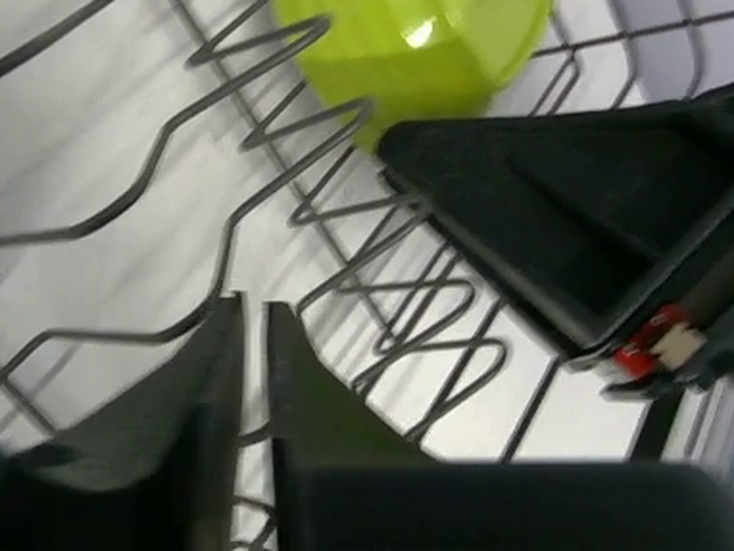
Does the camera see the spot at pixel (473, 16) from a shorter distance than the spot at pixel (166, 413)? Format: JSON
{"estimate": false}
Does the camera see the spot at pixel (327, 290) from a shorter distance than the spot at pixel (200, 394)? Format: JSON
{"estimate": false}
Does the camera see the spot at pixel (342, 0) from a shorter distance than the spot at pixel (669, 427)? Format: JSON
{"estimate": true}
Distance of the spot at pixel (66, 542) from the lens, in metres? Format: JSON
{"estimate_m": 0.044}
